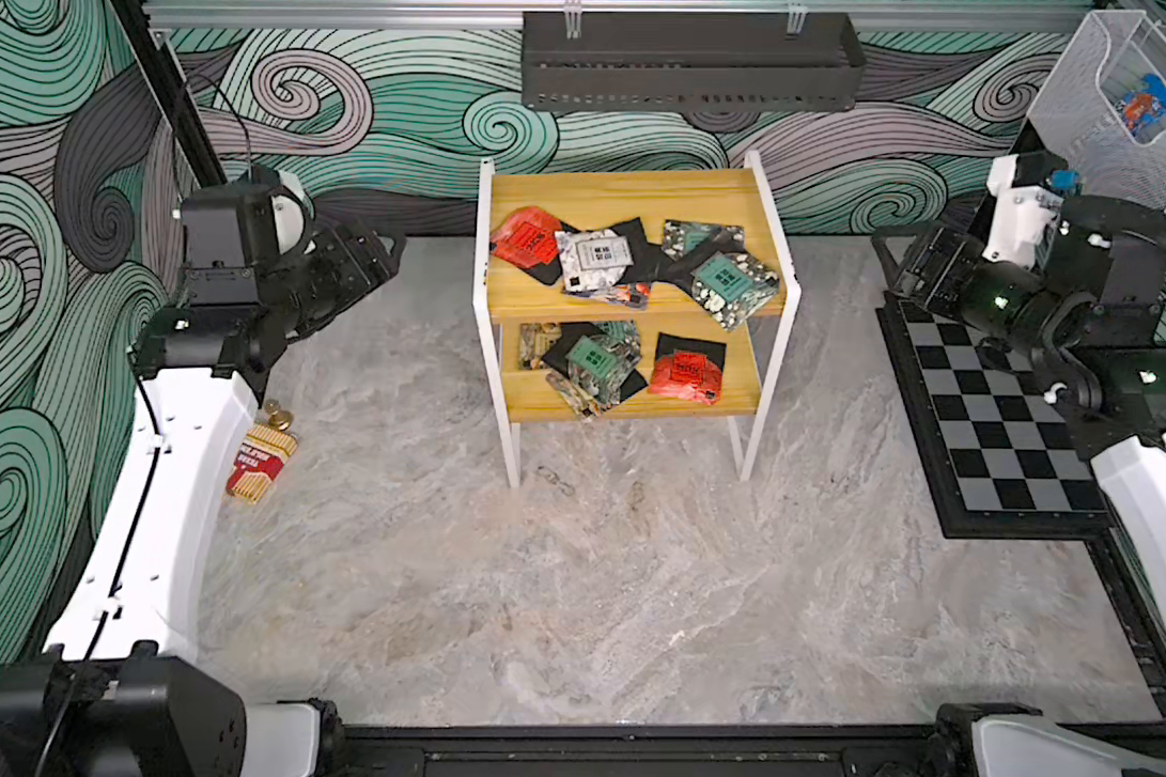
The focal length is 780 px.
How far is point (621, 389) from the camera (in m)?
0.855
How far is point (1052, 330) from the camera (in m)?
0.517
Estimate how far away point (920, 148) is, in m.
1.156
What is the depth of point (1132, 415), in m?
0.461
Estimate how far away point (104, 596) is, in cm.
41.5
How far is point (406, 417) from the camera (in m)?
1.036
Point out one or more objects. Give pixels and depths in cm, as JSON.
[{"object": "red blue item in bin", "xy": [1139, 109], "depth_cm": 85.5}, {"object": "jasmine tea bag lower shelf", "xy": [595, 367], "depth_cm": 86.3}]
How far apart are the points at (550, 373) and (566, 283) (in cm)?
17.6
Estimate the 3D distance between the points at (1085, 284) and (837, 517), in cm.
50.1
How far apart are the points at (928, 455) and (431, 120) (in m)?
0.812
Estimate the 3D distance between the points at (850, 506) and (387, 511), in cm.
56.4
